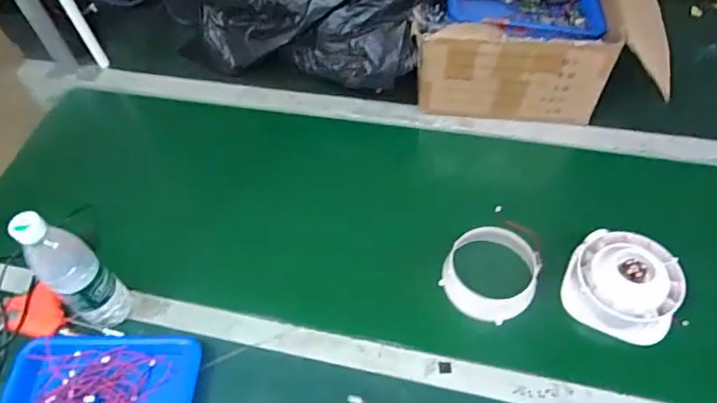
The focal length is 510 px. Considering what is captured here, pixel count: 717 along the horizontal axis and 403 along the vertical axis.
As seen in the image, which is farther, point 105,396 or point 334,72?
point 334,72

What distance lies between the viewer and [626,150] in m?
0.828

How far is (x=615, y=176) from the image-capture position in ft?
3.257

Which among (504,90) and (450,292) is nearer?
(450,292)

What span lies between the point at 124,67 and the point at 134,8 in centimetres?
13.5

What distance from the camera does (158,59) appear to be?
1.085 meters

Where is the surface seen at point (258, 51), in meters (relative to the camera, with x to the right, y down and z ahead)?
(-0.179, -0.268, 0.921)

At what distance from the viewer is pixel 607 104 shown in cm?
95.0

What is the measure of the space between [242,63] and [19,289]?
20.26 inches

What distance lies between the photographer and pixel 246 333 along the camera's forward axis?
2.273 ft

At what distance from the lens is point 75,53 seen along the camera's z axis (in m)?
1.000

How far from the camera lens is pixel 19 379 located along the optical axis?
65.7 centimetres

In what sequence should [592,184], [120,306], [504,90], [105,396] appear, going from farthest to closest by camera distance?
[592,184]
[504,90]
[120,306]
[105,396]

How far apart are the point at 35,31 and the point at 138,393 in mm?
697

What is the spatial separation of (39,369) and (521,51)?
80.4 cm

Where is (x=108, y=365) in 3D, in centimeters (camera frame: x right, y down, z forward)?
(-33.1, 21.7, 67.4)

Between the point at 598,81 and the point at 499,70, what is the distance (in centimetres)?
15.3

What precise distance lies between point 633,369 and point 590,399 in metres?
0.456

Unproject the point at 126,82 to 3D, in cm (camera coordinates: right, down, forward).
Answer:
(-47.7, -24.6, 104.9)

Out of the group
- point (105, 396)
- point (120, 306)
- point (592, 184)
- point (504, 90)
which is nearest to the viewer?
point (105, 396)

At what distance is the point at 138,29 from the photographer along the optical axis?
1081mm

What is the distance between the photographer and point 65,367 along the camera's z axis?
0.676 m

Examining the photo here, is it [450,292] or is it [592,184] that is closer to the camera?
[450,292]
